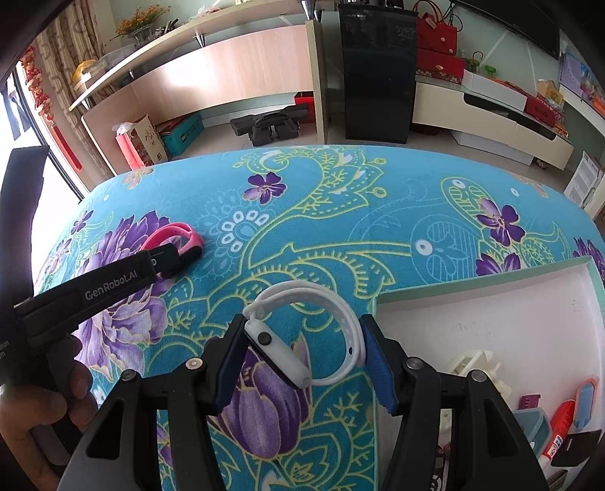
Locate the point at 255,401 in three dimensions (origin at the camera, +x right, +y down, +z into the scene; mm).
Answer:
(-30, 92, 128)

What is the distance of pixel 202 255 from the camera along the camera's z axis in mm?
190

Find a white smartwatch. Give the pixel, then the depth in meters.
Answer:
(276, 351), 0.090 meters

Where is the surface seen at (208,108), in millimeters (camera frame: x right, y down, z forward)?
(-633, -1031, 1246)

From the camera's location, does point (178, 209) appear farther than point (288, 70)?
No

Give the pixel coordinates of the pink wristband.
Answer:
(174,230)

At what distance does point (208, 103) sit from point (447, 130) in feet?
4.703

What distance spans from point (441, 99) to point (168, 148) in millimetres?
1531

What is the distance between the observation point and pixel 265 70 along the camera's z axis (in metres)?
0.885

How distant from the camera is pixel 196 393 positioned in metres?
0.059

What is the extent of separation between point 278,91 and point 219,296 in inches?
49.15

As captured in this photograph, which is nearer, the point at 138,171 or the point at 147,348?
the point at 147,348

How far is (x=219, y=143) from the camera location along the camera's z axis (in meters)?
1.173

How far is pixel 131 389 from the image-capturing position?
5.3 cm

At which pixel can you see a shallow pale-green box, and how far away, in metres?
(472, 289), 0.126 metres

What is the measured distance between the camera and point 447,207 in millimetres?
181

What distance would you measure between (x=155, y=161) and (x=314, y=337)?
1391 mm

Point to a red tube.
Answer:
(559, 423)

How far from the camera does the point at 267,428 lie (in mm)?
117

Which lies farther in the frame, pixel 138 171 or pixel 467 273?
pixel 138 171

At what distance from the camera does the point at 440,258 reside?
0.159 meters
